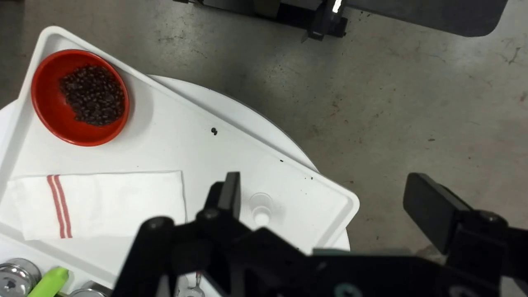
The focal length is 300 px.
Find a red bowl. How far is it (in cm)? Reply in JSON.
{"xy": [74, 131], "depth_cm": 55.3}
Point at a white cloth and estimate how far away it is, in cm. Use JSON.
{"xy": [92, 205], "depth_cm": 61.3}
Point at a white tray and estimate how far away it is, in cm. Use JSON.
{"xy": [166, 141], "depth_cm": 58.5}
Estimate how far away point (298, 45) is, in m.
1.23
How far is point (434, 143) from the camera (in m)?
1.31
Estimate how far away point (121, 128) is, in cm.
52.9
